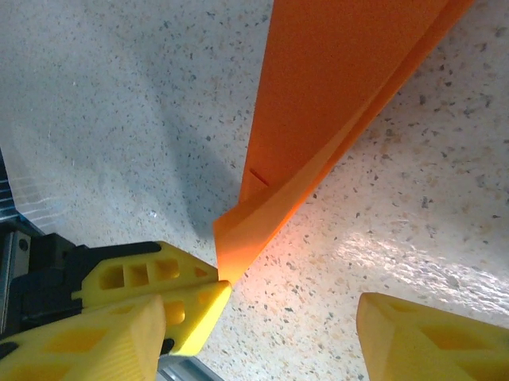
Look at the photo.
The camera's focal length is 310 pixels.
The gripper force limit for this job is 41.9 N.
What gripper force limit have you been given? 41.9 N
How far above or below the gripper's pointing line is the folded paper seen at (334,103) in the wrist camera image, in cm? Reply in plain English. In the wrist view, the vertical jog that puts the tool tip in line with the folded paper seen at (334,103) is 4.9cm up.
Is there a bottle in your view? No, there isn't one.
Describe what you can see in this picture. A folded orange sheet that looks like paper lies on a pale speckled surface, with yellow gripper fingers reaching in from the lower part of the view.
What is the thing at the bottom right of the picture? It is one of my yellow gripper fingers.
